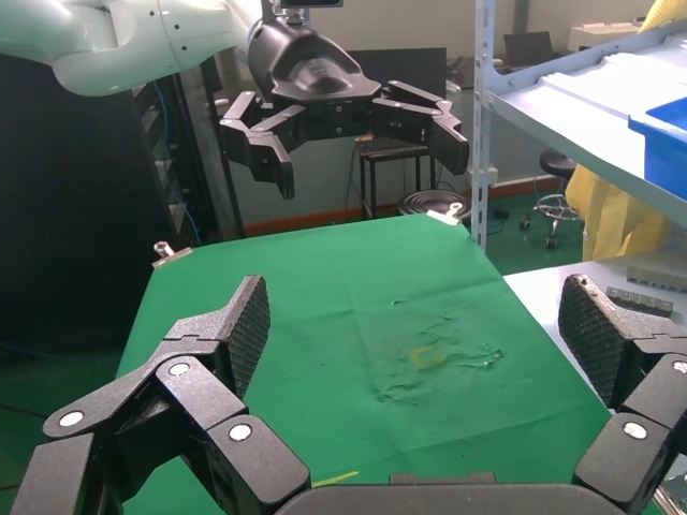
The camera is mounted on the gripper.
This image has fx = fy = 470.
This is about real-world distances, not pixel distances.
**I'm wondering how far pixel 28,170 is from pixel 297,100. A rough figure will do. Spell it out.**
one hundred thirty-six centimetres

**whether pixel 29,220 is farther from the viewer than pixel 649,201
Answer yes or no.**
yes

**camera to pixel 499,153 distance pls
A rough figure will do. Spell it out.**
one hundred eighty-nine centimetres

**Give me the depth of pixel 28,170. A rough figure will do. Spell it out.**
one hundred thirty-seven centimetres

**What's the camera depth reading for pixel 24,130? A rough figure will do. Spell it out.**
one hundred thirty-one centimetres

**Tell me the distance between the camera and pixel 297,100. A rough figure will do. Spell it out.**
thirty centimetres

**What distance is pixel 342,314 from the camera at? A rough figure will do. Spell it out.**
sixty-six centimetres

